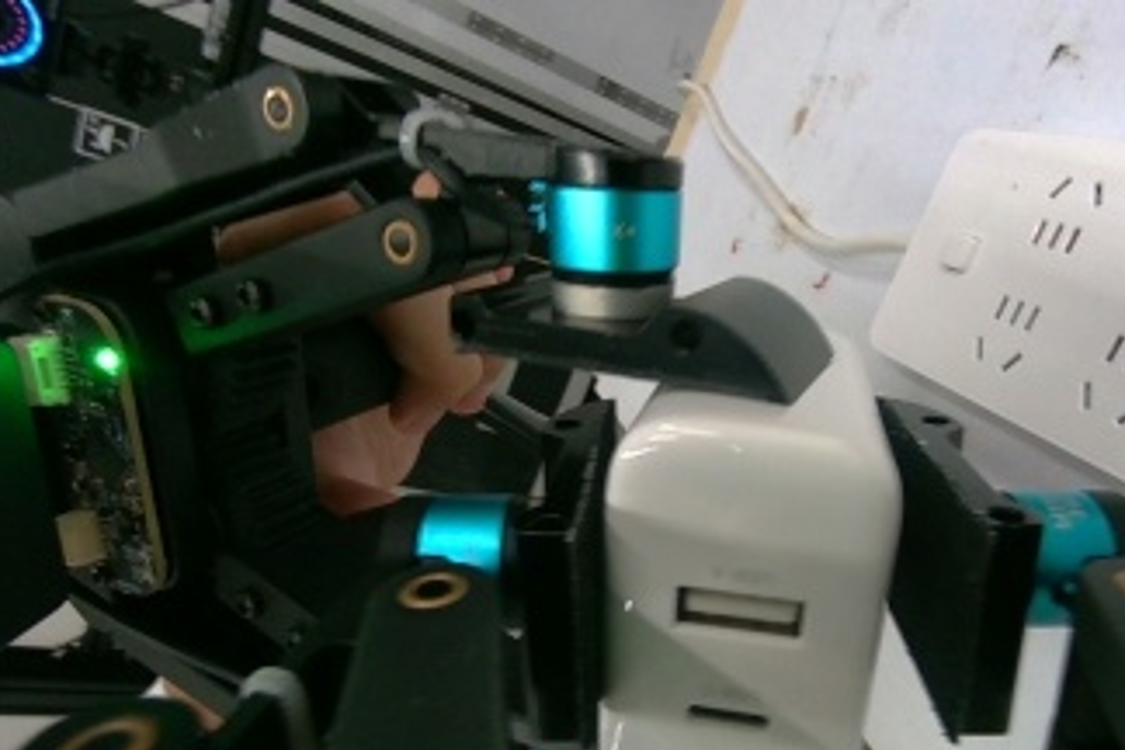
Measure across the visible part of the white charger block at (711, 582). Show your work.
True span ≈ 3.5 cm
Edge pixels: (607, 581), (885, 586)
Apparent span = √((885 − 607)² + (586 − 581)²) = 278 px
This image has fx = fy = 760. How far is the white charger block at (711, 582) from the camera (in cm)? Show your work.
Distance = focal length × true span ÷ apparent span = 760 × 3.5 ÷ 278 = 9.6 cm
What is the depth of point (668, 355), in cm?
6.8
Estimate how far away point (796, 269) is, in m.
0.392
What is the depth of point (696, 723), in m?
0.103
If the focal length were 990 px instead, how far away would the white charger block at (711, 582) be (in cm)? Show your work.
Distance = focal length × true span ÷ apparent span = 990 × 3.5 ÷ 278 = 12.5 cm
